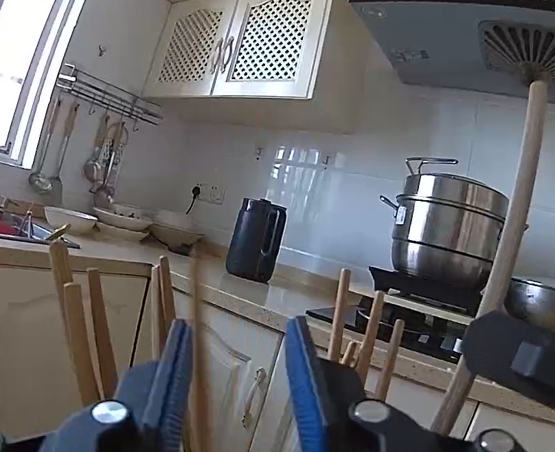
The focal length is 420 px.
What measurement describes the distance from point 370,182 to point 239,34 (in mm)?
691

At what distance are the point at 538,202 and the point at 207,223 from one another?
128.6cm

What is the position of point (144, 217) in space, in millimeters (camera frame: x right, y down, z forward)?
(-496, -31, 1527)

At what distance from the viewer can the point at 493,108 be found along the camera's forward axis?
3.991ft

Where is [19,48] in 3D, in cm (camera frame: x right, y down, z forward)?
(-91.5, -64.7, 121.9)

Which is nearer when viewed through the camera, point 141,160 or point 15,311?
point 15,311

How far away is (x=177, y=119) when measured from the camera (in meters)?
1.773

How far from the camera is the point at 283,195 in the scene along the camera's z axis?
1.605 metres

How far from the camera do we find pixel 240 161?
1721 millimetres

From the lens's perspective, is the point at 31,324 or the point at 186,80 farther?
the point at 186,80

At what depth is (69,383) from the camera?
87.6cm

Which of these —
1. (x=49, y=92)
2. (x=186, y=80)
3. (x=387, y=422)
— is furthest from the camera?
(x=186, y=80)

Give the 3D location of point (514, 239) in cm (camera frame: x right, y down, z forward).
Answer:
(7.6, 0.4, 12.1)

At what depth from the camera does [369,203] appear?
141.9 centimetres

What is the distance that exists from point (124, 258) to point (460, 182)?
833 mm

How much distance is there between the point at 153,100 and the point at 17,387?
1222 mm

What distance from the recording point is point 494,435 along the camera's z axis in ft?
0.238

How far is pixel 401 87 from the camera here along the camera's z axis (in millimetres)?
1393

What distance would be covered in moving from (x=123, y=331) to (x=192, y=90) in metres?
0.899

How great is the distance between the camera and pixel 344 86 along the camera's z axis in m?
1.342

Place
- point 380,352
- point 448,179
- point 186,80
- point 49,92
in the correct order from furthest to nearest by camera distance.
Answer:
point 186,80, point 49,92, point 448,179, point 380,352

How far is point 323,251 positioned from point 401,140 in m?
0.472

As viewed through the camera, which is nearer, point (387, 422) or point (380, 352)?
point (387, 422)
